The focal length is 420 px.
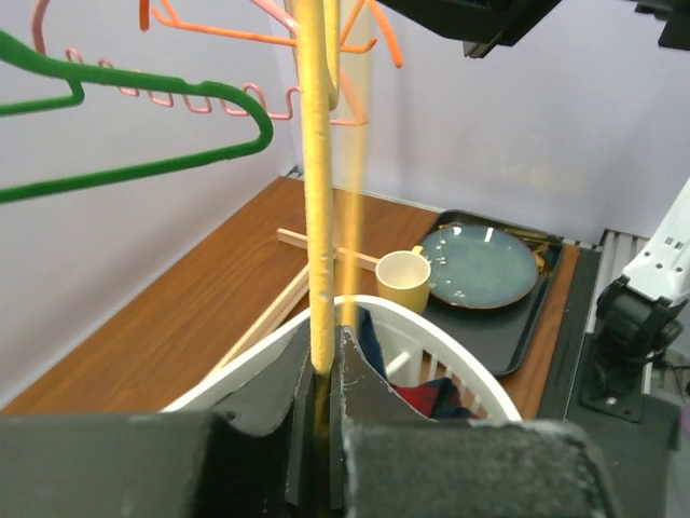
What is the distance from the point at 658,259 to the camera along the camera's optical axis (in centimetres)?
47.5

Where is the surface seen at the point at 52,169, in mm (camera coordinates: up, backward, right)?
(139, -623, -450)

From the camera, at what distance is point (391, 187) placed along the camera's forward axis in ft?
3.297

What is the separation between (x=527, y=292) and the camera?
676 millimetres

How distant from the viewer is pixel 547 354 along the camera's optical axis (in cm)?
61.8

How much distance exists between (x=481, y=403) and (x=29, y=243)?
0.668 m

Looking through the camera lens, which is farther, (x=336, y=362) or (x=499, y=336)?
(x=499, y=336)

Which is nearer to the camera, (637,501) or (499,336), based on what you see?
(637,501)

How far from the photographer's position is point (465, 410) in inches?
15.78

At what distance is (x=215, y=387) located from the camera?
1.459 ft

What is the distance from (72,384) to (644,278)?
0.818m

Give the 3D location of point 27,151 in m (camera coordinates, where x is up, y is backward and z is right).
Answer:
(0.157, -0.590, -0.461)

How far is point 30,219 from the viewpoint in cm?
61.6

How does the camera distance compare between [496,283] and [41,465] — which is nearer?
[41,465]

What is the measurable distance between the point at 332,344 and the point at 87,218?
728mm

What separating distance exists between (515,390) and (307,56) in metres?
0.588

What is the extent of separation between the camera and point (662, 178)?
689 millimetres

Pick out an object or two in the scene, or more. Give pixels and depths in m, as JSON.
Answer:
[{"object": "yellow cup", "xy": [404, 278], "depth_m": 0.631}, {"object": "black tray", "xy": [492, 337], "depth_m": 0.643}, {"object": "blue plate", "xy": [479, 266], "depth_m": 0.754}]
